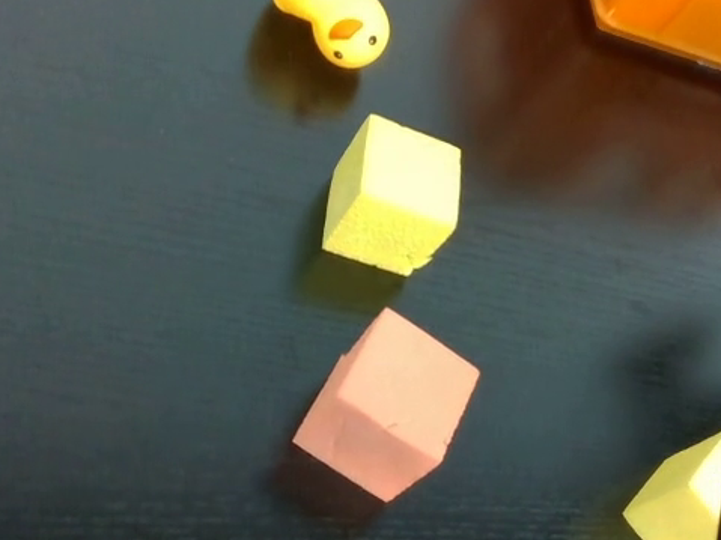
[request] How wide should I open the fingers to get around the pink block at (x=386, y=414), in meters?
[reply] 0.042 m
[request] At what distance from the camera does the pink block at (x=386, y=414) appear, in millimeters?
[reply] 260 mm
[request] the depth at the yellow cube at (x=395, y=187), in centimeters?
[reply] 30.7 cm
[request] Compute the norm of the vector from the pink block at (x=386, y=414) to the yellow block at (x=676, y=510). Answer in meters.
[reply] 0.121 m
